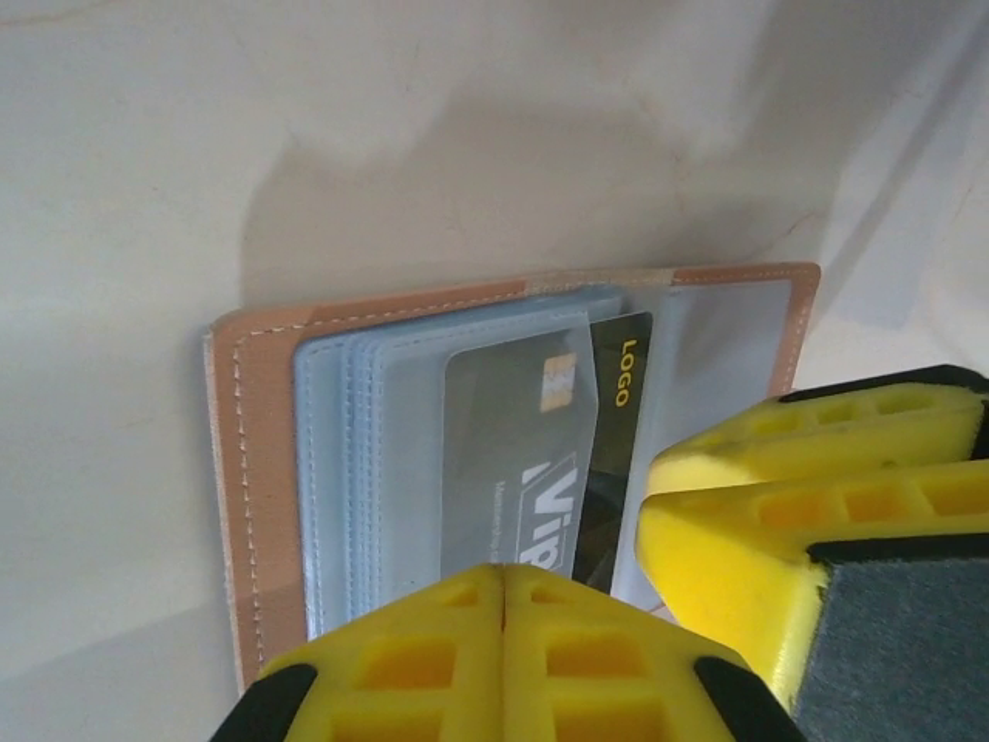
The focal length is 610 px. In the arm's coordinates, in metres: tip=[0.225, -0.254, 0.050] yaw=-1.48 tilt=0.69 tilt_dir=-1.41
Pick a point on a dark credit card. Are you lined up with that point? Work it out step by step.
Dark credit card: pixel (621, 415)
Spot straight below the gripper: (423, 524)
Gap right in the image ≈ 0.054 m
Gap up in the image ≈ 0.004 m
Image right, in the arm's axes = (cos(yaw), sin(yaw)) = (cos(-1.48), sin(-1.48)) = (0.091, -0.996)
Image up, in the arm's axes = (-sin(yaw), cos(yaw)) = (0.996, 0.091)
Move = gap right × image right + gap up × image up = 0.054 × (0.091, -0.996) + 0.004 × (0.996, 0.091) = (0.009, -0.053) m
Goal = tip + move = (0.225, -0.254) + (0.009, -0.053) = (0.234, -0.307) m
Length of the move = √(0.009² + (-0.053)²) = 0.054 m
Lined up (within 0.02 m)? 0.054 ≥ 0.02, so no
